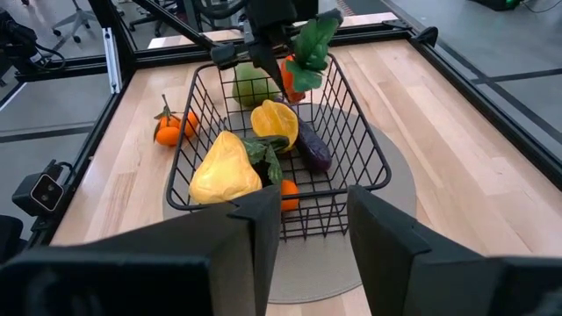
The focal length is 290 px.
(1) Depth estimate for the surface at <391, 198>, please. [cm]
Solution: 39.6cm
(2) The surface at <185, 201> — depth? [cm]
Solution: 40.2cm
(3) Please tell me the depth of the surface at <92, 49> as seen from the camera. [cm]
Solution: 261.2cm
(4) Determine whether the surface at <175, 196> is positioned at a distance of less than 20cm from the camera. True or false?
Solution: false
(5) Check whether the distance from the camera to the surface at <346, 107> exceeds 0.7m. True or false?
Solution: false
